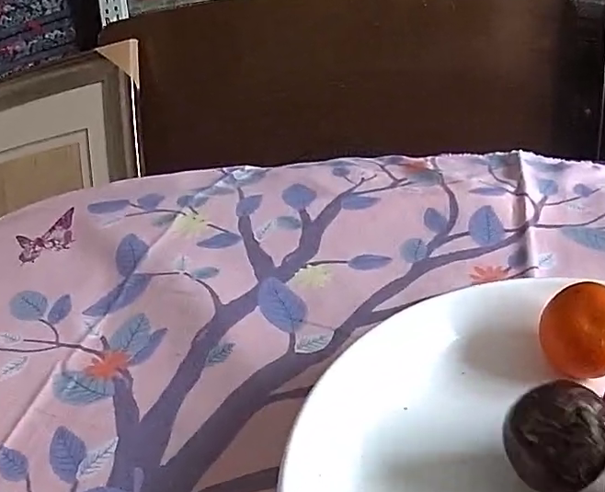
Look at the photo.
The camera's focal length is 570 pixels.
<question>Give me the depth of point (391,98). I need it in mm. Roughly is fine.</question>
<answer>1026 mm.</answer>
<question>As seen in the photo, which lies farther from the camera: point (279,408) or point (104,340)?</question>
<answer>Point (104,340).</answer>
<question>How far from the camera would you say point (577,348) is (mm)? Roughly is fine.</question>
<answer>224 mm.</answer>
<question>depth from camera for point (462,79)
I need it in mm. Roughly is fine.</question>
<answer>998 mm.</answer>
